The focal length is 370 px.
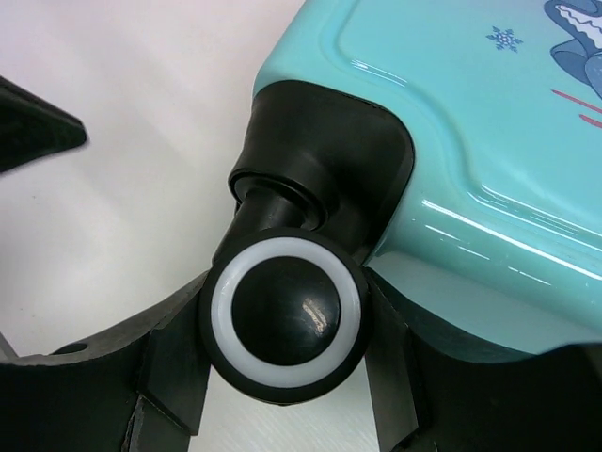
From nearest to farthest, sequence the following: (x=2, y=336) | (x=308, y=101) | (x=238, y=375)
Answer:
(x=238, y=375) → (x=308, y=101) → (x=2, y=336)

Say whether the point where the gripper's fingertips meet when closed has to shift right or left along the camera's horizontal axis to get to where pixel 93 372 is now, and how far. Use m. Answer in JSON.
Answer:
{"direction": "left", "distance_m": 0.028}

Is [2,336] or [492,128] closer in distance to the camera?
[492,128]

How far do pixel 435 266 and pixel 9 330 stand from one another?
0.35m

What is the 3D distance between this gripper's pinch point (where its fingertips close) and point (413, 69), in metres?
0.10

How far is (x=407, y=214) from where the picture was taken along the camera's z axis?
0.456 feet

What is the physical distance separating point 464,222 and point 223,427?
26.4cm

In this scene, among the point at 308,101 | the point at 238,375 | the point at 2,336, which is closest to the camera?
the point at 238,375

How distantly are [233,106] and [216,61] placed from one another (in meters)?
0.07

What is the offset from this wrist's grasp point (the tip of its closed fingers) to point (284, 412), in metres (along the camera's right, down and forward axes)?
(-0.010, 0.134, 0.159)

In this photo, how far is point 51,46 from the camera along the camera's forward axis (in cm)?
43.0

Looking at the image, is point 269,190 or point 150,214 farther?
point 150,214

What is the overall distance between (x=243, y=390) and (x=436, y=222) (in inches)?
3.46

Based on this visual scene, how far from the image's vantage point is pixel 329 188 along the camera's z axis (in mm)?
140

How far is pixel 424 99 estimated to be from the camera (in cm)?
15.1

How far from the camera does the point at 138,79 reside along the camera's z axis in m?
0.42

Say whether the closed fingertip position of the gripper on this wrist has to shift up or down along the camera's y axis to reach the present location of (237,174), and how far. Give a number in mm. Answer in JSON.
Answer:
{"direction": "up", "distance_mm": 40}

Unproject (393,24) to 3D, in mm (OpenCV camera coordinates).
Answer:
(41, -93, 167)

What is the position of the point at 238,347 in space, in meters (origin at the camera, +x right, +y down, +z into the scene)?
(-0.019, 0.035, 0.110)

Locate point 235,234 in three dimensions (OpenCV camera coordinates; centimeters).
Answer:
(-2.6, 0.2, 14.1)

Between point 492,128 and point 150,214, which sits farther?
point 150,214

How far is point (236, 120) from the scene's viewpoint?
41.4 centimetres

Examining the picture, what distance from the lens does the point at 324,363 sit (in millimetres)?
109

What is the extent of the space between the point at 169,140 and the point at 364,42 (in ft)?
0.95

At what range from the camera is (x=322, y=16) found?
0.16 meters

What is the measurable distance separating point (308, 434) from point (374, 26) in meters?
0.29

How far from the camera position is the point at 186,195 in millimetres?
375
